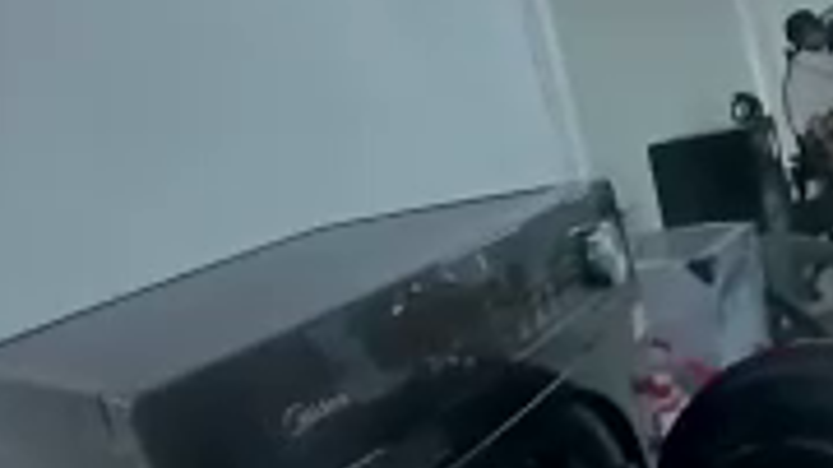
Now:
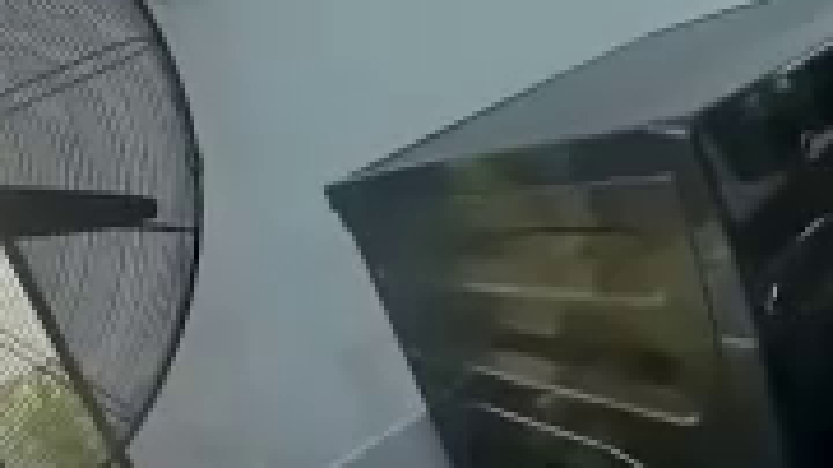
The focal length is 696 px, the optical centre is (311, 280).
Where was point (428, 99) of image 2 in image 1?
[107, 270]
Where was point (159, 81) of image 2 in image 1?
out of view
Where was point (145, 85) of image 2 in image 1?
out of view
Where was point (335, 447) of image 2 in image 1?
out of view
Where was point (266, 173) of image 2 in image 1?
out of view
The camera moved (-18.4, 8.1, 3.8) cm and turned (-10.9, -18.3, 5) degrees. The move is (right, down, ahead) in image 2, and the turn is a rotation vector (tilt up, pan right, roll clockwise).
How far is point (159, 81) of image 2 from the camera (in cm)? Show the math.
In image 1: out of view, so can't triangulate
Estimated depth ≈ 70.8 cm
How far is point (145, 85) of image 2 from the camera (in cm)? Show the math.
In image 1: out of view, so can't triangulate
Estimated depth ≈ 70.6 cm
